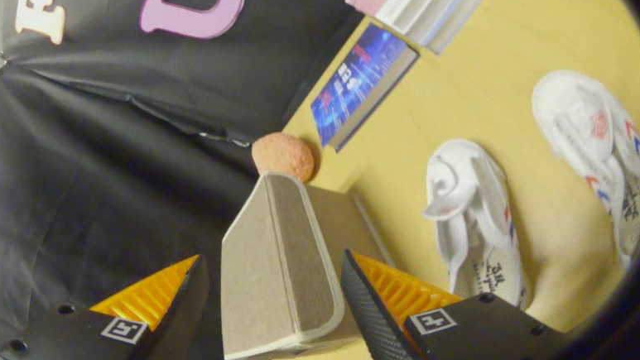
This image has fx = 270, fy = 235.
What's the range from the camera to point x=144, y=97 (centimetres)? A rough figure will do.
About 77 centimetres.
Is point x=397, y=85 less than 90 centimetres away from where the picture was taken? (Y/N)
Y.
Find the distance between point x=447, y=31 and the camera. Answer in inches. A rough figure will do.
About 13 inches.
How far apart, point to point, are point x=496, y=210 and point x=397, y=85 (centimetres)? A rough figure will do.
About 31 centimetres.
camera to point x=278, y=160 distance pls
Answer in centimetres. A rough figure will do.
About 58 centimetres.
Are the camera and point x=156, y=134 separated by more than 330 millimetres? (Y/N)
Y.
